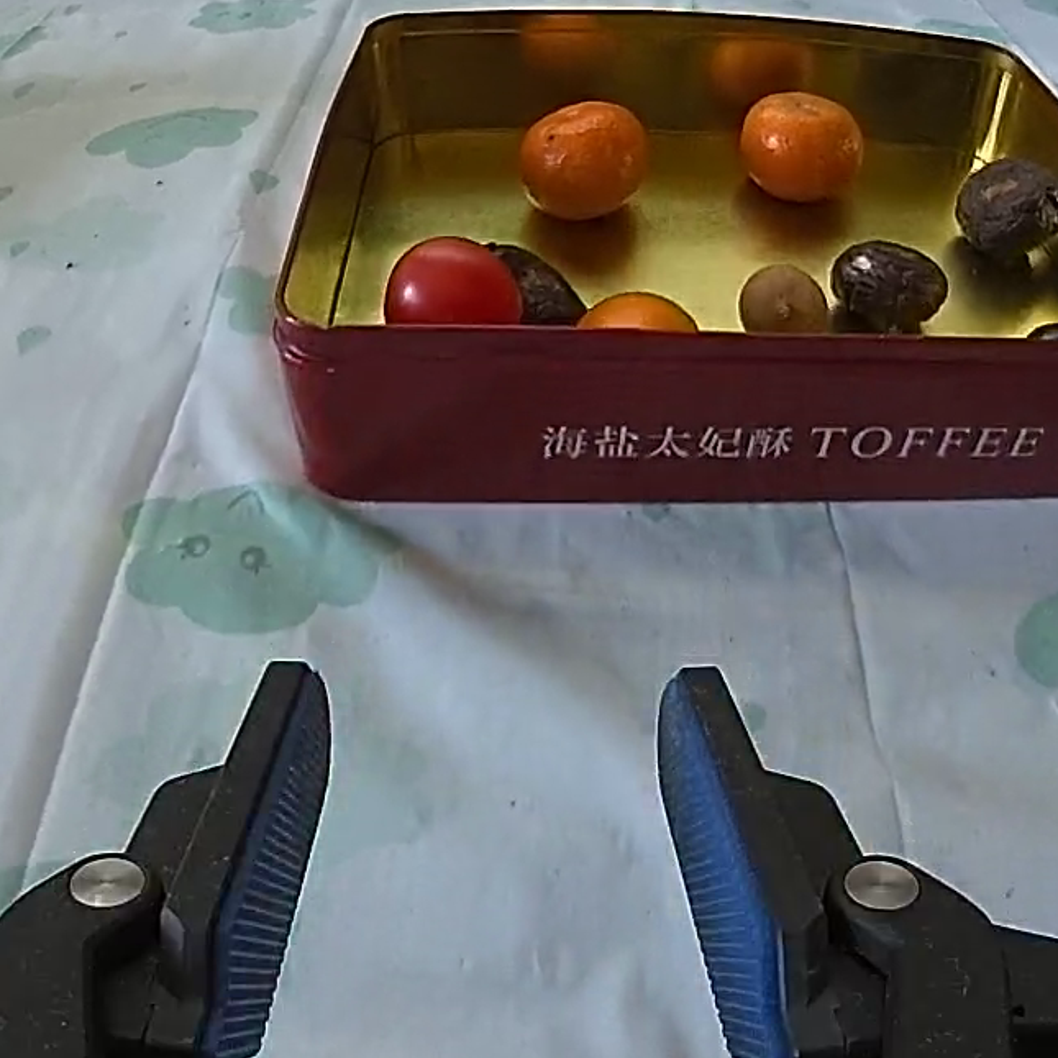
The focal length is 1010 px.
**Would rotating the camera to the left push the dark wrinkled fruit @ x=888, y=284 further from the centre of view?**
Yes

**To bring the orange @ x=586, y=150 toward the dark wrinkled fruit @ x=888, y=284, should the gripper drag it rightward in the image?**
Yes

